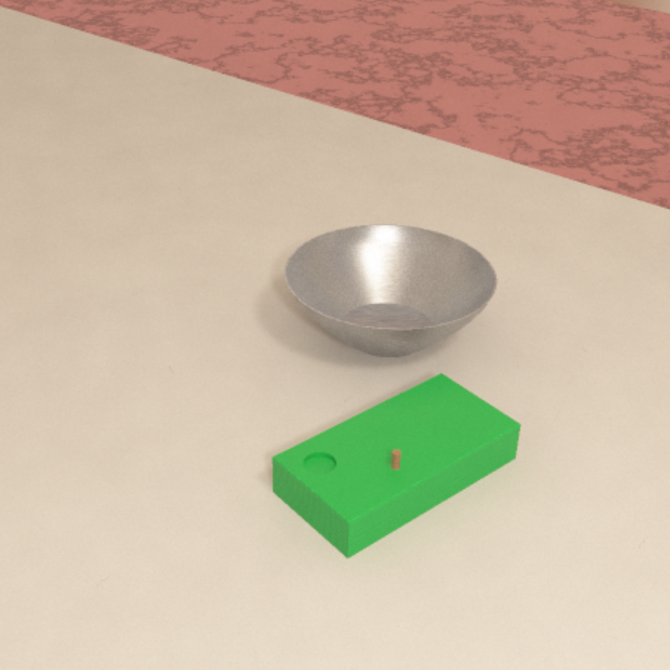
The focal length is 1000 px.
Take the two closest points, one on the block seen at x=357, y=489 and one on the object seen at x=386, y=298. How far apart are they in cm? 2.8 cm.
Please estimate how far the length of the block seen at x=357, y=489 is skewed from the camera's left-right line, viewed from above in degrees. 39 degrees.
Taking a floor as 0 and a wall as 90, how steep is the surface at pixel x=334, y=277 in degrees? 47 degrees.
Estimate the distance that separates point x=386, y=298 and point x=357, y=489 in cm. 26.0 cm.
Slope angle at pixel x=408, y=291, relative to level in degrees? 43 degrees.
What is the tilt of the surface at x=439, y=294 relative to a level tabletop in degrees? 45 degrees.
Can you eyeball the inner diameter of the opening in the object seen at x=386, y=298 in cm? 16.0 cm.
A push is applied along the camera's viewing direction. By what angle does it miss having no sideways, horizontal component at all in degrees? 57 degrees.
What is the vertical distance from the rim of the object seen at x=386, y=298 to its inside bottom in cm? 5.1 cm.
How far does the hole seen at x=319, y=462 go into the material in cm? 0.4 cm.
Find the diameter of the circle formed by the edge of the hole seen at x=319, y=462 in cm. 2.1 cm.
